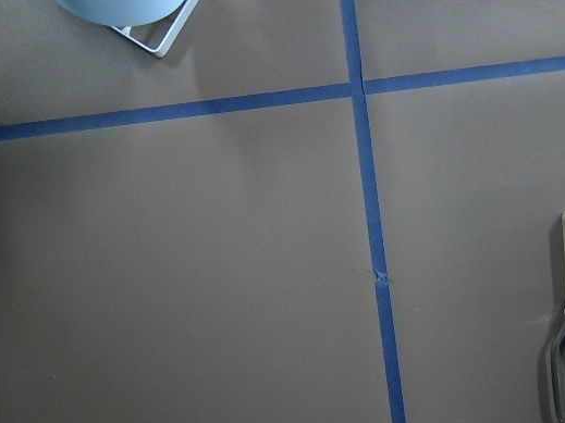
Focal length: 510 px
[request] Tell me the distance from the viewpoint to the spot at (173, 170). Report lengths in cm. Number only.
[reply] 36
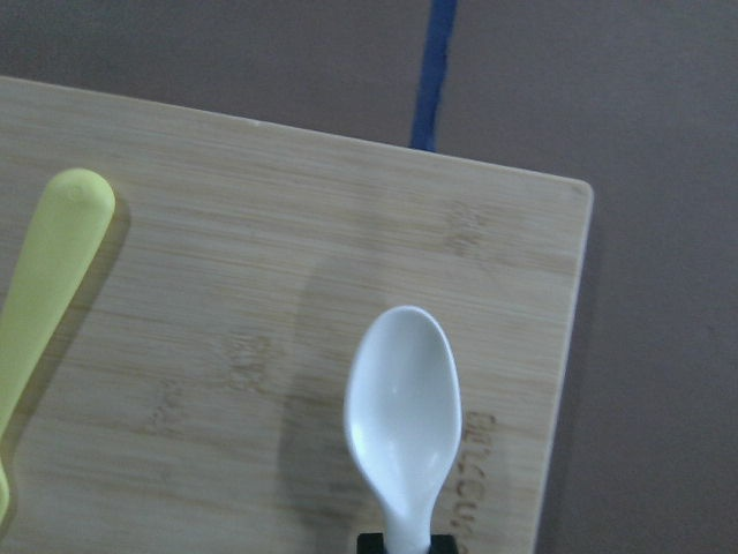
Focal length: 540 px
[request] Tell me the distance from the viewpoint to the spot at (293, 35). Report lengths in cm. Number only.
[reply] 20
